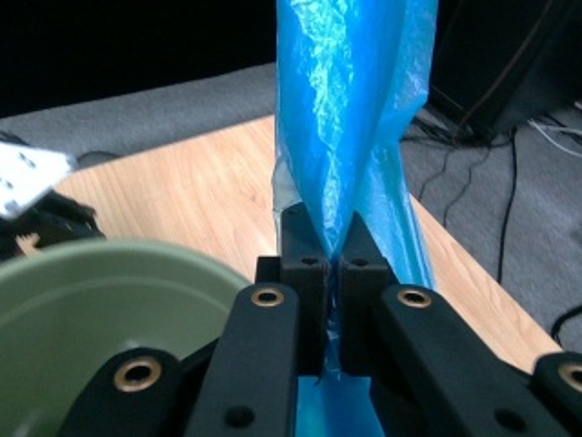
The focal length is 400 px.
Taking depth into account, what's the distance between the surface at (20, 221) and the surface at (437, 181)?

roughly 1.42 m

What's the distance from my viewpoint to the surface at (20, 221)?

roughly 0.27 m

Guess how far the surface at (437, 181) is from the lens.

roughly 1.48 m

Using depth, how far is the surface at (148, 111) from the surface at (417, 152)?

roughly 1.02 m

quick q: the surface at (562, 246) under 0.66 m from the cam? (yes/no)

no

In the actual world, the surface at (499, 188) is how far from the surface at (562, 246)?

roughly 0.29 m

depth of the surface at (417, 152)

roughly 1.57 m

